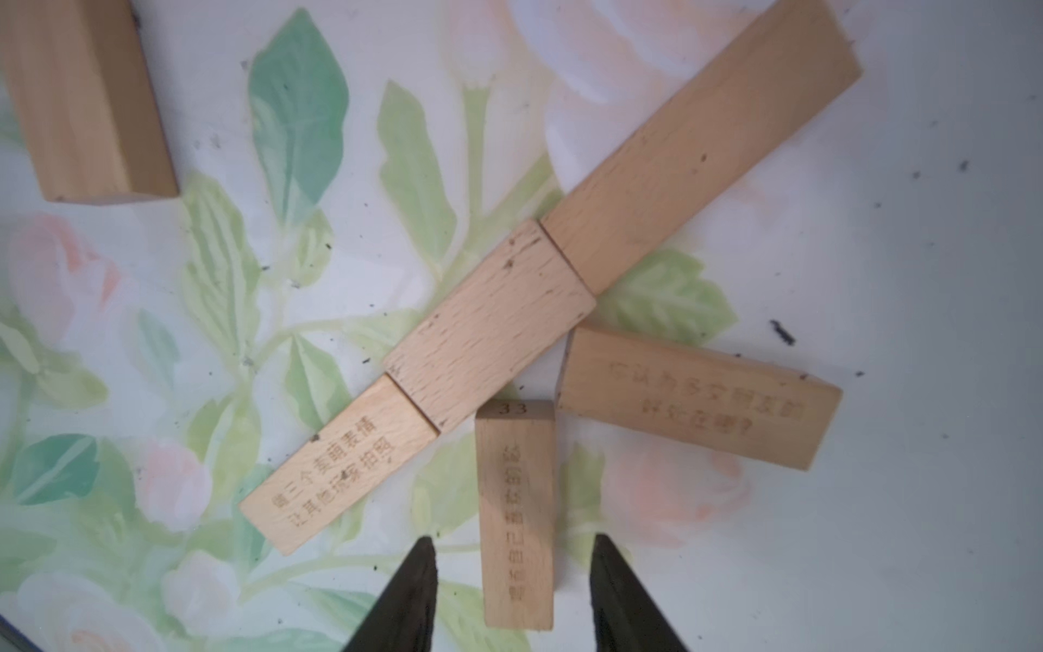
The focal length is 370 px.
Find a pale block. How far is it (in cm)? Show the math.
Position in the image: (523, 297)
Endpoints: (409, 396), (565, 260)
Span in the image = sqrt((565 - 409)^2 + (396 - 260)^2) = 207 px
Physical span ≈ 6.1 cm
Depth = focal length * physical span / span in the image = 370 * 6.1 / 207 = 10.9 cm
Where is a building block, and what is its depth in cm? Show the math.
Position in the image: (516, 442)
Endpoints: (479, 514), (555, 514)
Span in the image = 555 - 479 = 76 px
Physical span ≈ 2.5 cm
Depth = focal length * physical span / span in the image = 370 * 2.5 / 76 = 12.2 cm
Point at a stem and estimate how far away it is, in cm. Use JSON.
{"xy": [327, 324], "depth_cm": 12.7}
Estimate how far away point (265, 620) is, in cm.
16.5
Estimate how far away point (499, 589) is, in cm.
12.7
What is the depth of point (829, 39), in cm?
8.6
